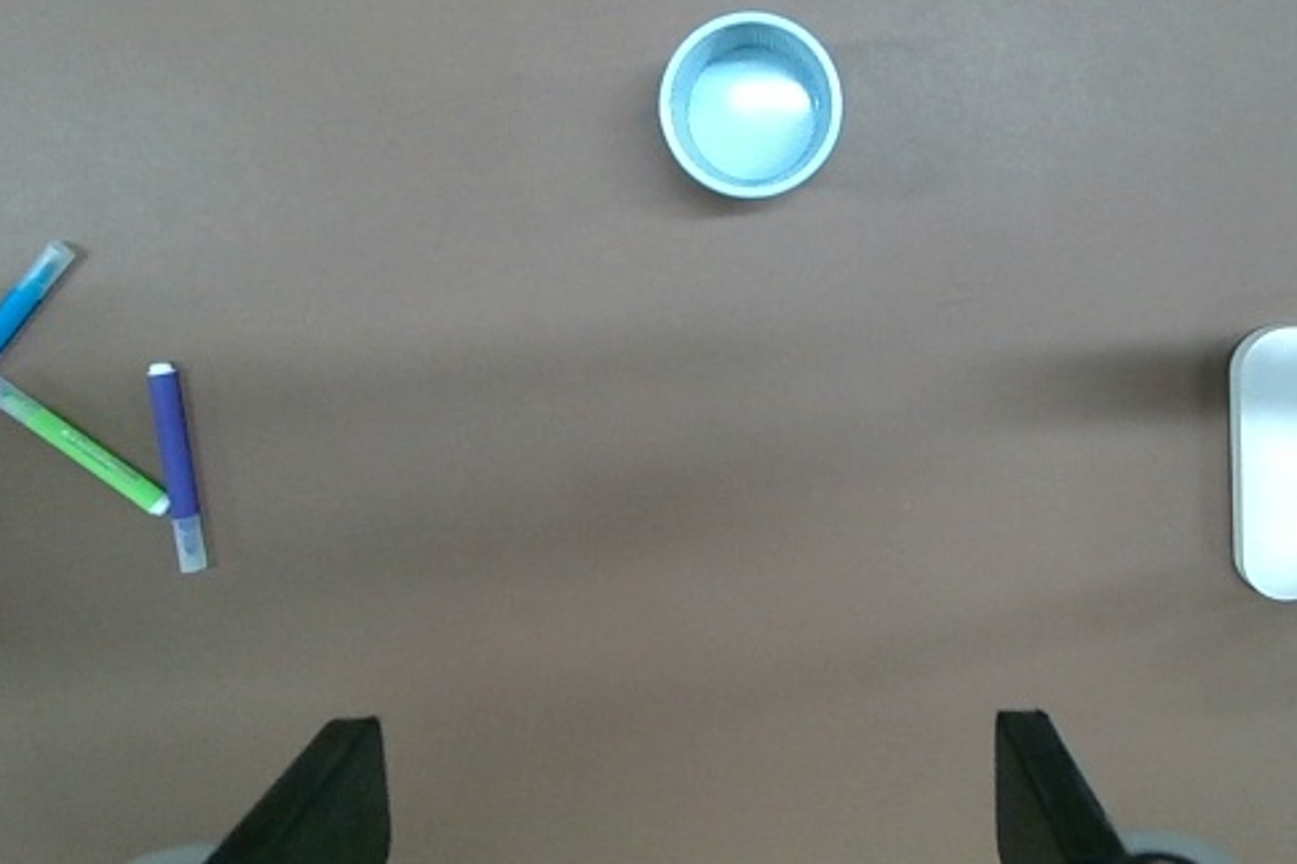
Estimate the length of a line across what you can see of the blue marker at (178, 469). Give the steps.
True size ≈ 13.4 cm
Edge pixels: (161, 362), (194, 570)
Apparent size = sqrt((194 - 161)^2 + (570 - 362)^2) = 211 px
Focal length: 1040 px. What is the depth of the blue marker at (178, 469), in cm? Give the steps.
Distance from the camera = focal length * true size / apparent size = 1040 * 13.4 / 211 = 66.0 cm
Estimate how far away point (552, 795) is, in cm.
67.6
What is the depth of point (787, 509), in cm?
64.1
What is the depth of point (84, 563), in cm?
65.8
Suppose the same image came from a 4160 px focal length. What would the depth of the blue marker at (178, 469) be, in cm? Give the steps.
Distance from the camera = focal length * true size / apparent size = 4160 * 13.4 / 211 = 264.2 cm
